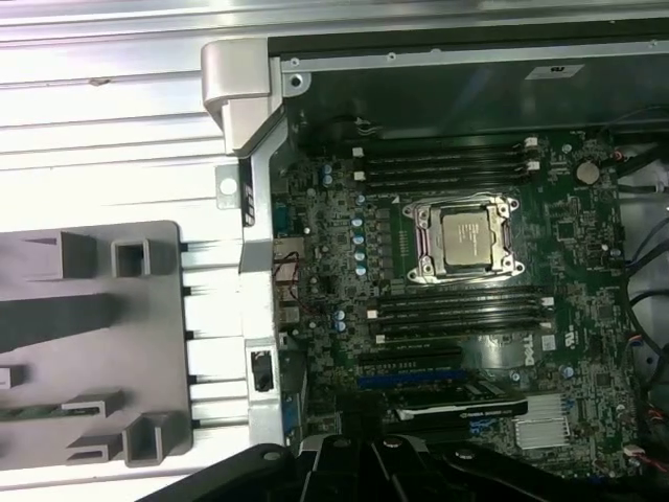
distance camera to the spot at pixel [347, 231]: 35.8 cm.
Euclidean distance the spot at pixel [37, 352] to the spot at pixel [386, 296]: 31.0 cm.
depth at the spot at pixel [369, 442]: 12.4 cm.
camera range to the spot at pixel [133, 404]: 36.2 cm.
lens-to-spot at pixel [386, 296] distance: 35.2 cm.
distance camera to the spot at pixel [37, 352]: 36.0 cm.
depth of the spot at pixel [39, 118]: 37.6 cm.
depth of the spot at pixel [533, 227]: 36.1 cm.
